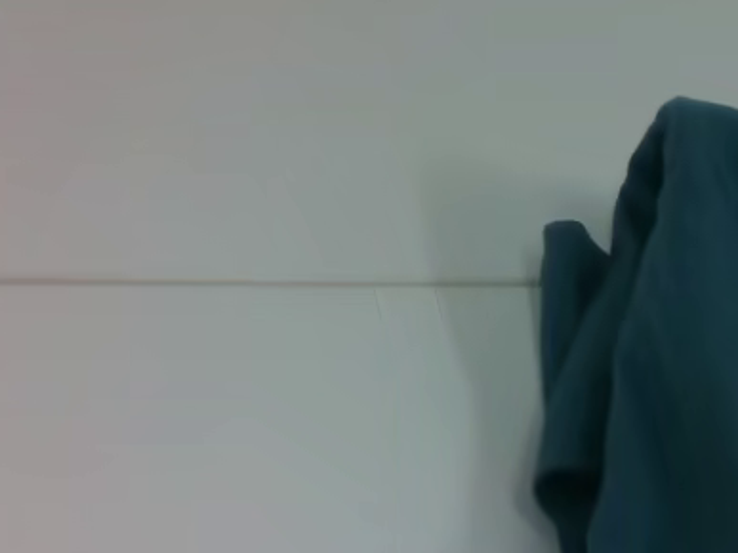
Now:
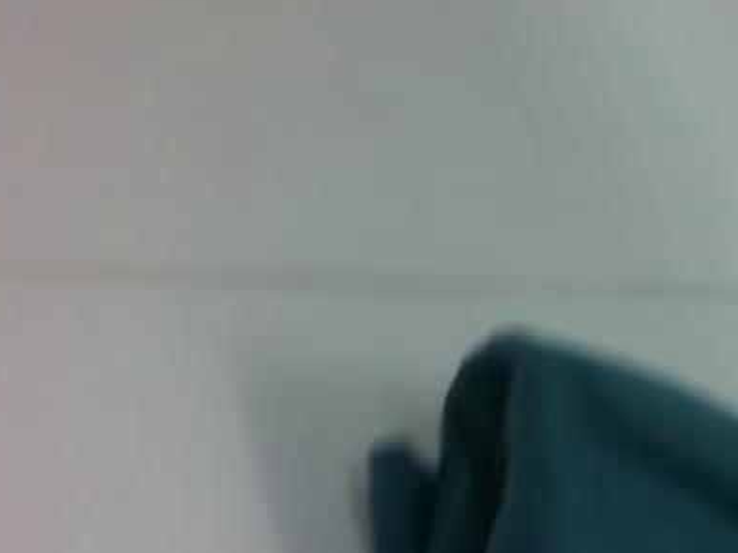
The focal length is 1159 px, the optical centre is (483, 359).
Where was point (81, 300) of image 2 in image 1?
[305, 327]
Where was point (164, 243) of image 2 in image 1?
[392, 263]
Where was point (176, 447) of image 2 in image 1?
[407, 486]
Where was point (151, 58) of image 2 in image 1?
[376, 73]
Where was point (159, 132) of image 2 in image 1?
[384, 148]
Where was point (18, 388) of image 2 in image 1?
[239, 422]
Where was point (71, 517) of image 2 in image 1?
out of view
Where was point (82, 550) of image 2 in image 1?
out of view
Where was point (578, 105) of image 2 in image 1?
out of view
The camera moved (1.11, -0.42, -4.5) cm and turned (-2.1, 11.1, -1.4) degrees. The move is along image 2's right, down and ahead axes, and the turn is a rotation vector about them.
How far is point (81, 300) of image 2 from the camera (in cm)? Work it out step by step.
Match in image 1: (305, 327)
Lens distortion: small
With the camera's turn undone = (305, 327) rotated by (2.1, -11.1, 1.4) degrees = (66, 274)
Shift in y = 274 - 300 = -26 px
Pixels from centre = 274 - 359 = -85 px
Depth = (focal length * move down - pixels from centre * move ahead) / shift = (1159 * (-0.42) - (-85) * (-4.5)) / (-26) = (-486.78 - 382.5) / (-26) = -869.28 / (-26) = 33.4 cm
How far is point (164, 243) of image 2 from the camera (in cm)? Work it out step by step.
Match in image 1: (392, 263)
Lens distortion: small
With the camera's turn undone = (392, 263) rotated by (2.1, -11.1, 1.4) degrees = (162, 211)
Shift in y = 211 - 243 = -32 px
Pixels from centre = 211 - 359 = -148 px
Depth = (focal length * move down - pixels from centre * move ahead) / shift = (1159 * (-0.42) - (-148) * (-4.5)) / (-32) = (-486.78 - 666) / (-32) = -1152.78 / (-32) = 36.0 cm
